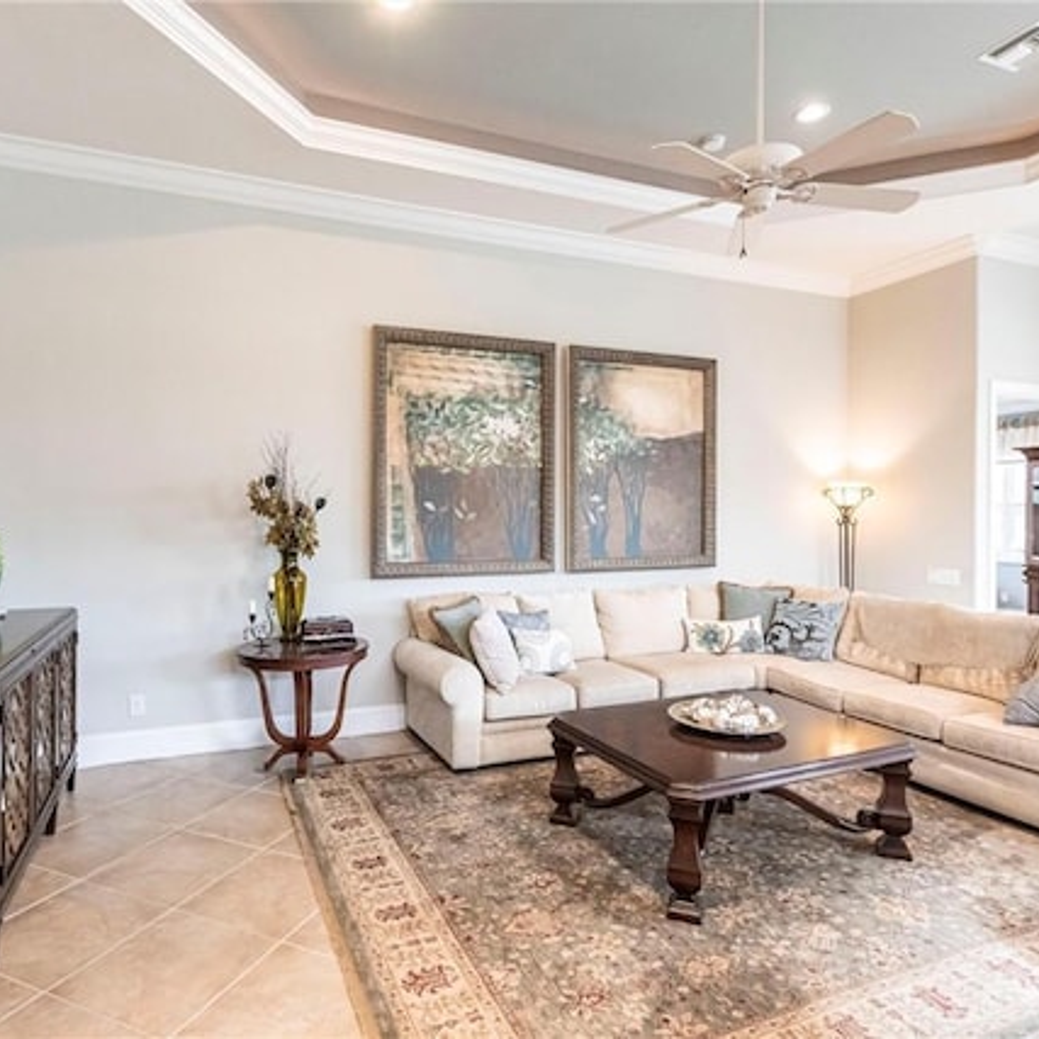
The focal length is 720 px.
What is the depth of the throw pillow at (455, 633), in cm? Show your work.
Edges: (473, 595), (473, 663)
Physical size ≈ 39.0 cm
Size in the image = 663 - 595 = 68 px
Distance from the camera = focal length · physical size / size in the image = 720 · 39.0 / 68 = 412.9 cm
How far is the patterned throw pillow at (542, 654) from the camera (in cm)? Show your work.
Edges: (516, 651), (573, 651)
Physical size ≈ 32.9 cm
Size in the image = 573 - 516 = 57 px
Distance from the camera = focal length · physical size / size in the image = 720 · 32.9 / 57 = 415.6 cm
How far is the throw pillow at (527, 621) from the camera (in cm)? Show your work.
Edges: (502, 621), (549, 621)
Physical size ≈ 27.9 cm
Size in the image = 549 - 502 = 47 px
Distance from the camera = focal length · physical size / size in the image = 720 · 27.9 / 47 = 427.4 cm
